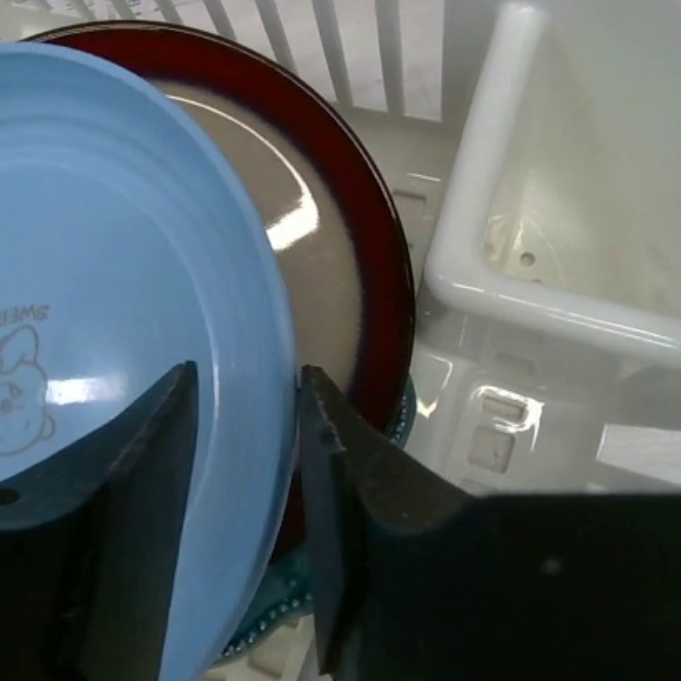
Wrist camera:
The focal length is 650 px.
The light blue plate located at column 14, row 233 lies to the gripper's left.
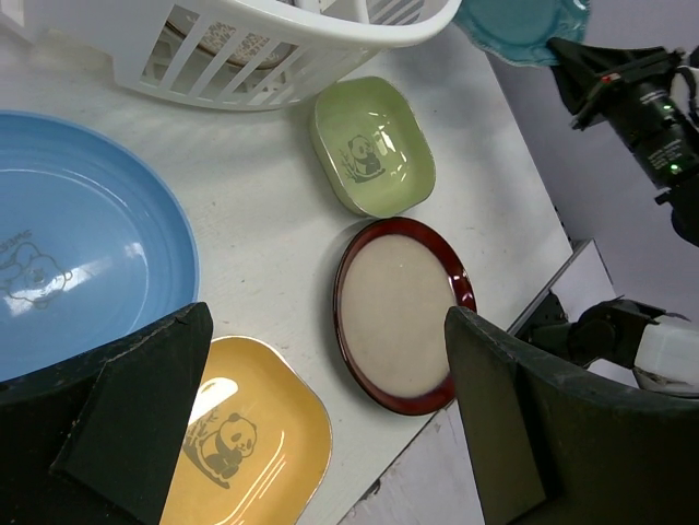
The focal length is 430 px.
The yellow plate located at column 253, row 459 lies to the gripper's left.
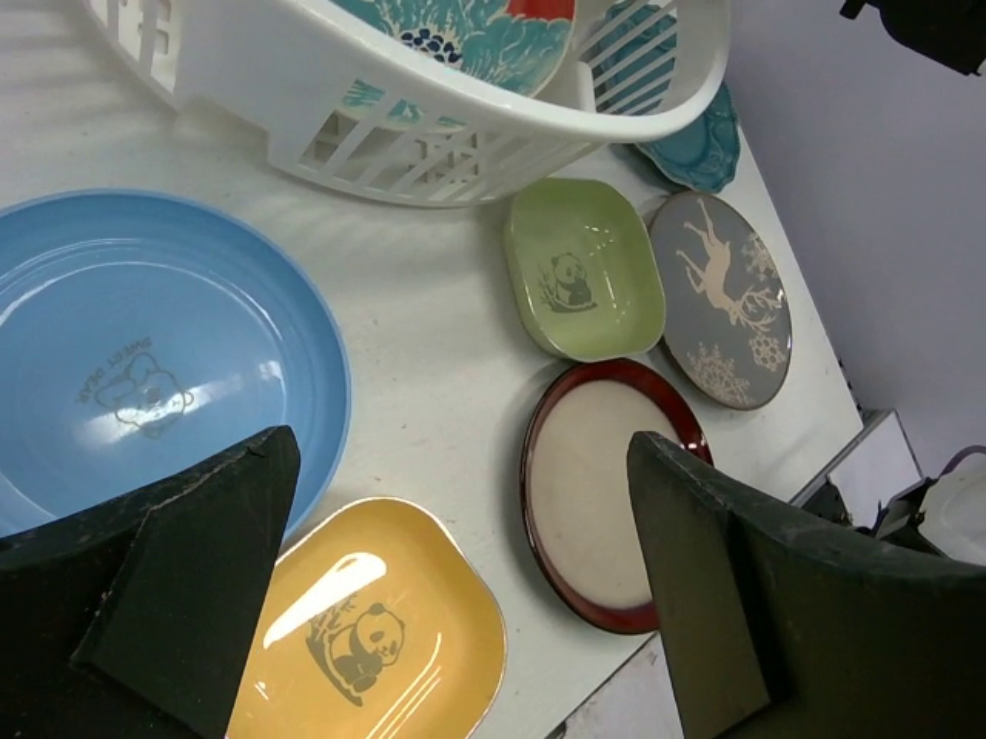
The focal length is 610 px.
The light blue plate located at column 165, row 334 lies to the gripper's left.
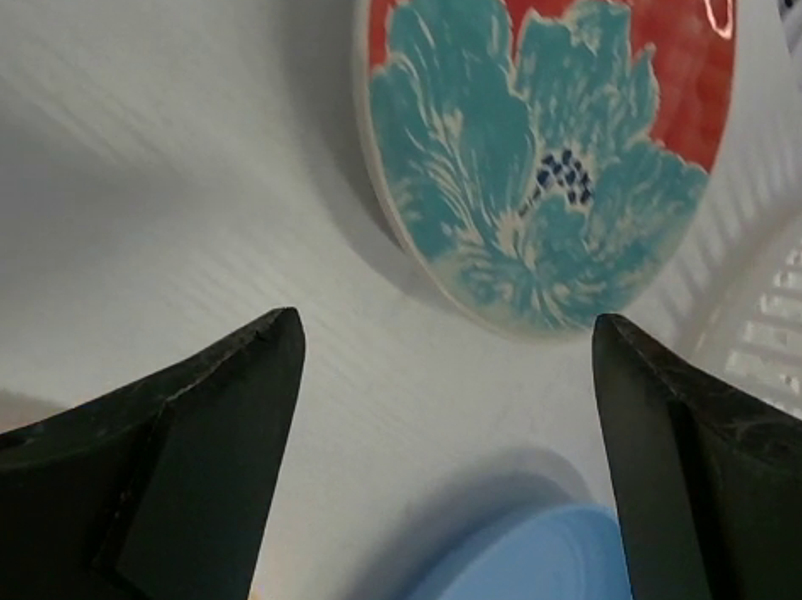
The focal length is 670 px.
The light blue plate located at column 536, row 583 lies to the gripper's right.
